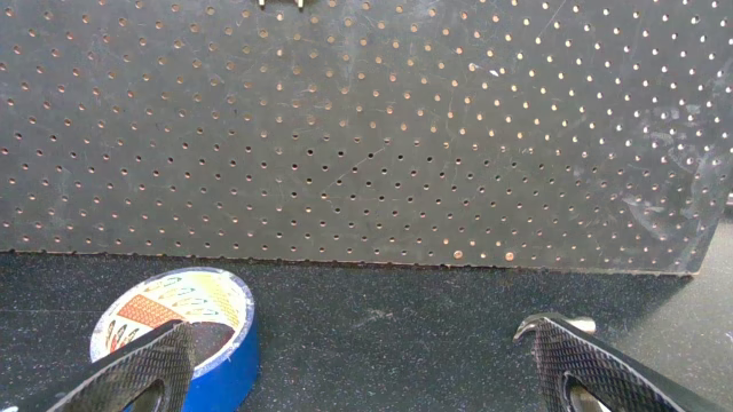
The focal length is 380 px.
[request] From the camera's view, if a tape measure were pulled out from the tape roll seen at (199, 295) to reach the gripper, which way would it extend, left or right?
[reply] right
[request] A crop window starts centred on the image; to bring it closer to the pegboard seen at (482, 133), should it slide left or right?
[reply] right
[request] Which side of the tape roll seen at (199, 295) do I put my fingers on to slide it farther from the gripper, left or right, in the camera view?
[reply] right
